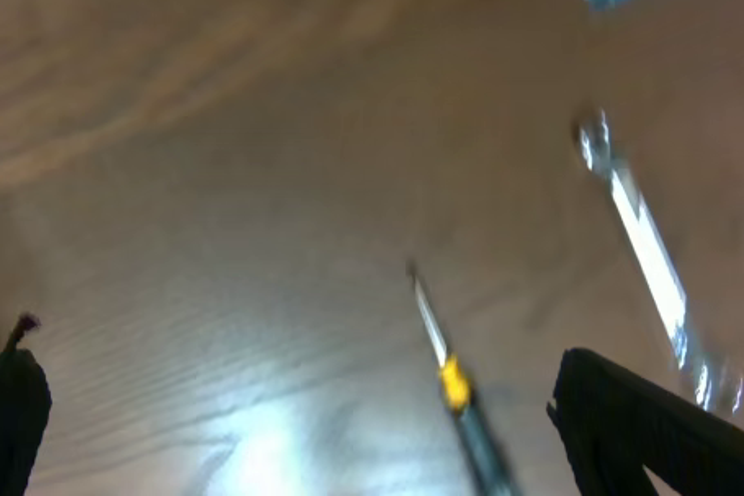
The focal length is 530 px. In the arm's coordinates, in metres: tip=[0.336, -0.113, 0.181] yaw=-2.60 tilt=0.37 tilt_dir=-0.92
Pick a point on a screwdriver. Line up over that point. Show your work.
Screwdriver: at (455, 382)
Where the gripper would land: (312, 243)
Offset right in the image: about 0.078 m
Offset up in the image: about -0.075 m
Image right, in the arm's axes = (cos(yaw), sin(yaw)) = (cos(-2.60), sin(-2.60)) = (-0.857, -0.516)
Image up, in the arm's axes = (-sin(yaw), cos(yaw)) = (0.516, -0.857)
Move = offset right * image right + offset up * image up = 0.078 * (-0.857, -0.516) + (-0.075) * (0.516, -0.857) = (-0.106, 0.024) m
New position = tip + move = (0.336, -0.113) + (-0.106, 0.024) = (0.230, -0.089) m
Distance to move = sqrt((-0.106)^2 + 0.024^2) = 0.109 m
Lined up to begin with (within 0.02 m)? 0.109 >= 0.02, so no
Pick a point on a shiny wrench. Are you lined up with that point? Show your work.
Shiny wrench: at (713, 380)
Where the gripper would land: (312, 243)
Offset right in the image: about 0.216 m
Offset up in the image: about -0.072 m
Image right, in the arm's axes = (cos(yaw), sin(yaw)) = (cos(-2.60), sin(-2.60)) = (-0.857, -0.516)
Image up, in the arm's axes = (-sin(yaw), cos(yaw)) = (0.516, -0.857)
Move = offset right * image right + offset up * image up = 0.216 * (-0.857, -0.516) + (-0.072) * (0.516, -0.857) = (-0.222, -0.050) m
New position = tip + move = (0.336, -0.113) + (-0.222, -0.050) = (0.114, -0.163) m
Distance to move = sqrt((-0.222)^2 + (-0.050)^2) = 0.228 m
Lined up (within 0.02 m)? 0.228 >= 0.02, so no
